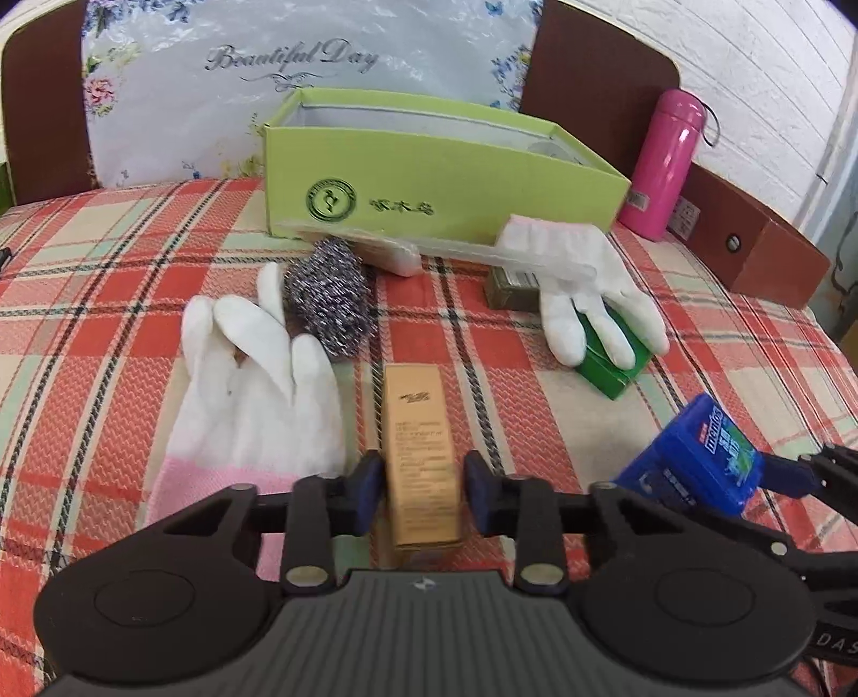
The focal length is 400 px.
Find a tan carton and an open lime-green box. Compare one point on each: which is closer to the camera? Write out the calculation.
Tan carton: at (419, 429), depth ≈ 13.9 cm
Open lime-green box: at (445, 177), depth ≈ 25.6 cm
Comparison: 13.9 < 25.6
Answer: tan carton
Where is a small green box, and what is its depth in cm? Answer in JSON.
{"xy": [612, 370], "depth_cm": 22.0}
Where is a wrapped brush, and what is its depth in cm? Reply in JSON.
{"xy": [483, 250], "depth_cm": 25.8}
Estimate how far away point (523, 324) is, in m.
0.26
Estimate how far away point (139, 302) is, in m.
0.21
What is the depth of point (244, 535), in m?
0.07
